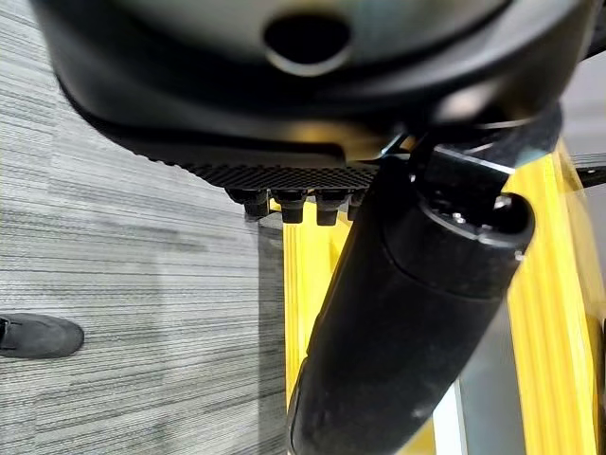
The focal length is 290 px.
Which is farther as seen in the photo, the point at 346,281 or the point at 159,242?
the point at 159,242

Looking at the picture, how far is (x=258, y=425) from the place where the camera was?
671 mm

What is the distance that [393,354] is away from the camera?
0.066 meters

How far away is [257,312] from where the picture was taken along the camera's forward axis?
2.332 feet

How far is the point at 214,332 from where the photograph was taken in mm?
634

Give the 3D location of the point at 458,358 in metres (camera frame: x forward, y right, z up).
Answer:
(0.064, 0.032, -0.027)

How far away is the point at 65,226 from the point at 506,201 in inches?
25.65

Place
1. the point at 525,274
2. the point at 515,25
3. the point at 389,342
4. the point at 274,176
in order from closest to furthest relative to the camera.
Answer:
the point at 515,25
the point at 389,342
the point at 274,176
the point at 525,274

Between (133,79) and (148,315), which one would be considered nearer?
(133,79)

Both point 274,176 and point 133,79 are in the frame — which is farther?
point 274,176

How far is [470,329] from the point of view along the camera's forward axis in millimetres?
62

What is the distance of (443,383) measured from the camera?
0.220 feet

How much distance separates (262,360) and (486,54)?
751 mm

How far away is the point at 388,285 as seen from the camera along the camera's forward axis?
62 mm

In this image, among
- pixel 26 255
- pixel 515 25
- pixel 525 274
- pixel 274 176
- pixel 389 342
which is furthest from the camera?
pixel 26 255

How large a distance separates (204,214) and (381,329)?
658mm

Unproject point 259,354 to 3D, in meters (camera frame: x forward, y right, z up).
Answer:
(0.699, -0.139, -0.283)

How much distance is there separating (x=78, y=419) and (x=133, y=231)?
1.085ft

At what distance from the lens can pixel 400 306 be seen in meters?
0.062

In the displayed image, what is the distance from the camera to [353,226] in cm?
7.0

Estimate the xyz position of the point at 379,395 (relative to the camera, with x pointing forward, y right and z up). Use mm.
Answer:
(70, 15, -39)

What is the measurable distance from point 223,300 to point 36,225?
356 millimetres

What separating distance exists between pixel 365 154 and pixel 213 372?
0.679 meters
